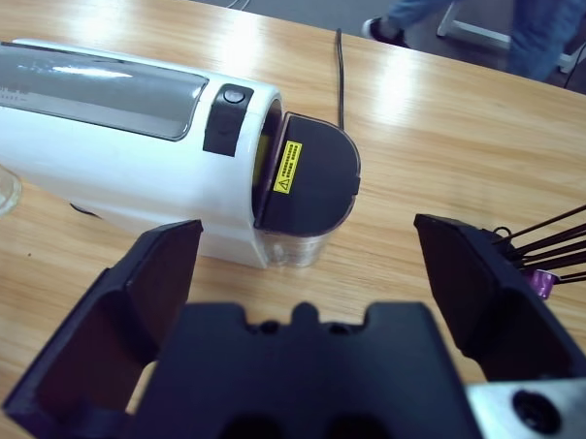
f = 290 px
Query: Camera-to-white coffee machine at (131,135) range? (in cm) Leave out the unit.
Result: 17.9
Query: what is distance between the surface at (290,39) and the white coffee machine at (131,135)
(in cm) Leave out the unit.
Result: 41.3
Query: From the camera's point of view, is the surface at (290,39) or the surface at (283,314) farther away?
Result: surface at (290,39)
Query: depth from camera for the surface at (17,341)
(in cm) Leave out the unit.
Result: 33.4
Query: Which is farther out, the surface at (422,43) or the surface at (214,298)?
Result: surface at (422,43)
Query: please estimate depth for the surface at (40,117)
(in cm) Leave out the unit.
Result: 18.3
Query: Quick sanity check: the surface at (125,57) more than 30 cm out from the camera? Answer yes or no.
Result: No
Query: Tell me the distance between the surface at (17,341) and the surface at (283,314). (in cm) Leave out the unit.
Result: 31.5
